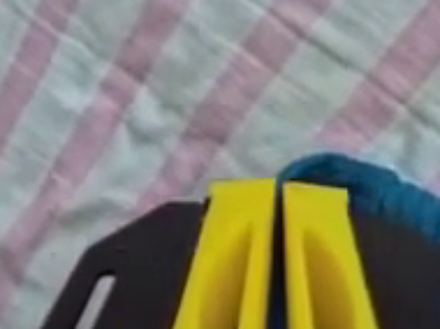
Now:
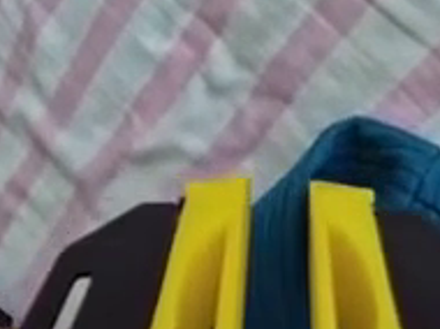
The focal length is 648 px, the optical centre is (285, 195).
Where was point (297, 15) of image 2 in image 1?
[224, 55]
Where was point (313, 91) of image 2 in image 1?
[250, 129]
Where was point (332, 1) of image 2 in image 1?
[260, 38]
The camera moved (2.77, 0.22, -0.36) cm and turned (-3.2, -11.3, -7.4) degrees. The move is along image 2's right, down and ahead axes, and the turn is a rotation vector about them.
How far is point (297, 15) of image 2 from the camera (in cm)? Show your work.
Same point in image 1: (224, 55)
Lens distortion: small
Without the rotation = (224, 55) rotated by (3.2, 11.3, 7.4) degrees = (373, 18)
Disparity in x = 373 - 297 = 76 px
Pixels from centre = 373 - 285 = 88 px
Depth = (focal length * move right - pixels from centre * move ahead) / disparity = (648 * 2.77 - 88 * (-0.36)) / 76 = (1794.96 - (-31.68)) / 76 = 1826.64 / 76 = 24.0 cm
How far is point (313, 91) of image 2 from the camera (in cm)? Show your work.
Same point in image 1: (250, 129)
Lens distortion: small
Without the rotation = (250, 129) rotated by (3.2, 11.3, 7.4) degrees = (390, 96)
Disparity in x = 390 - 313 = 77 px
Pixels from centre = 390 - 285 = 105 px
Depth = (focal length * move right - pixels from centre * move ahead) / disparity = (648 * 2.77 - 105 * (-0.36)) / 77 = (1794.96 - (-37.8)) / 77 = 1832.76 / 77 = 23.8 cm
